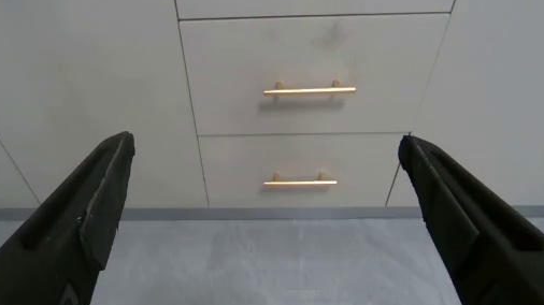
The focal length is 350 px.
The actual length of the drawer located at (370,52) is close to 419 millimeters.
